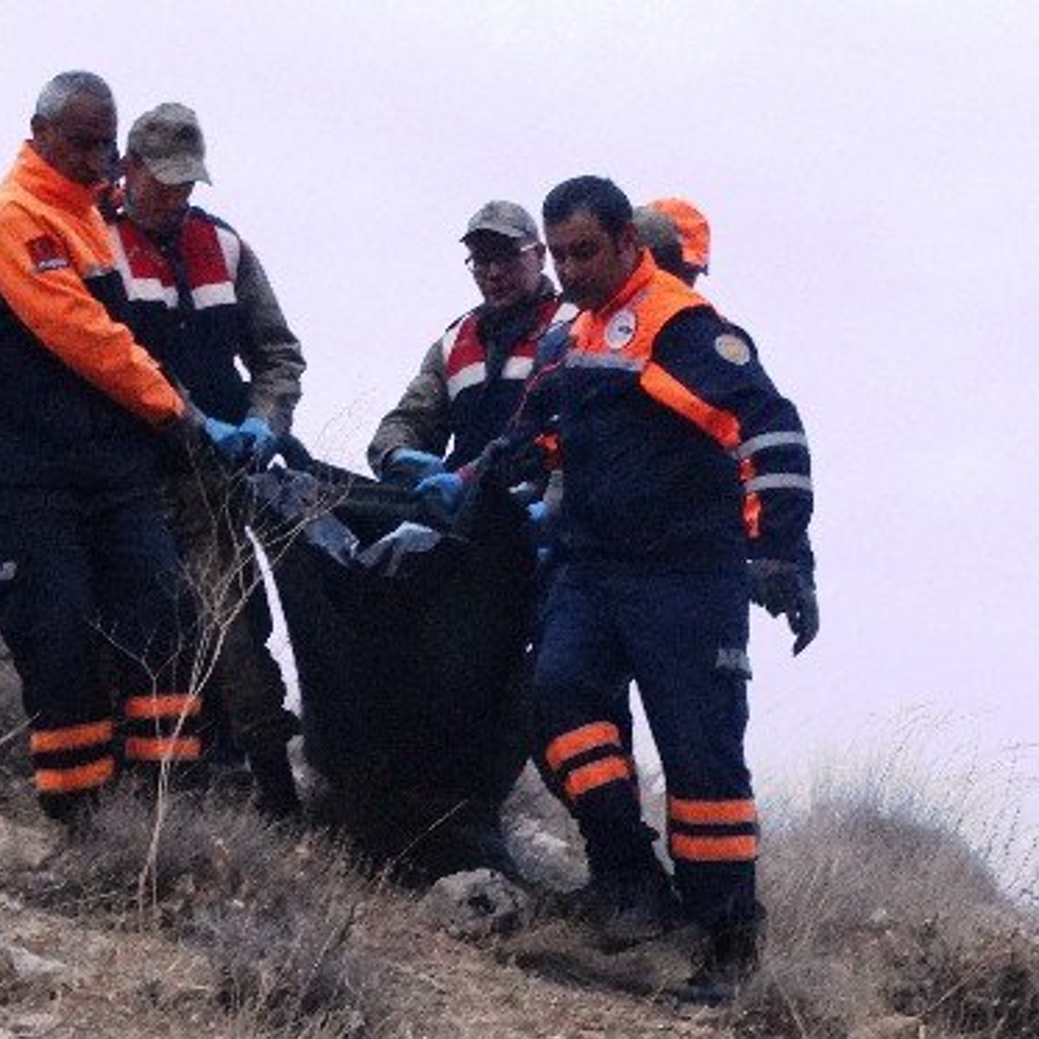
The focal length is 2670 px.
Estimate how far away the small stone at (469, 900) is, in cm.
687.1
